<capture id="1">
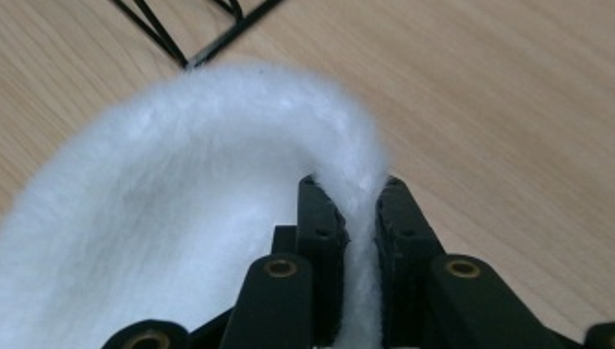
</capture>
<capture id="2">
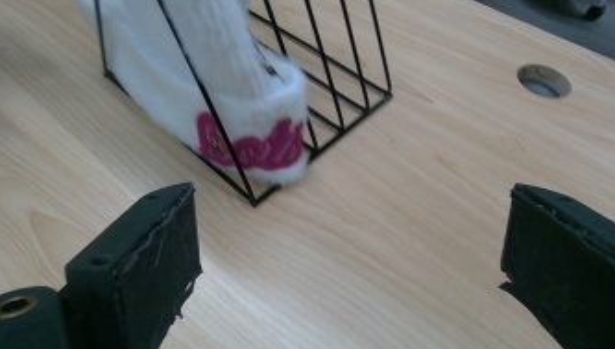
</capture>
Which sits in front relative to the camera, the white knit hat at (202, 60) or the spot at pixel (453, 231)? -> The white knit hat at (202, 60).
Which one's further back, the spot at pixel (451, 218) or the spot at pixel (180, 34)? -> The spot at pixel (451, 218).
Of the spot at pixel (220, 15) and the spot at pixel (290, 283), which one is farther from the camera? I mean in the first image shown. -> The spot at pixel (220, 15).
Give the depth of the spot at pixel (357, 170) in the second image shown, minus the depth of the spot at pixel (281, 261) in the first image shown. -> 22.3 centimeters.
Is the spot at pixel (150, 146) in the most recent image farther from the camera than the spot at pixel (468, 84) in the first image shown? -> Yes.
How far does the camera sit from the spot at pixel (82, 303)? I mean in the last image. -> 6.3 centimeters.
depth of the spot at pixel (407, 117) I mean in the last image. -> 33.3 centimeters.
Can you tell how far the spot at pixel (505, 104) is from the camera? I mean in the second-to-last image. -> 15.7 centimeters.
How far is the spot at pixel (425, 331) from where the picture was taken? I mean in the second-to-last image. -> 7.5 centimeters.
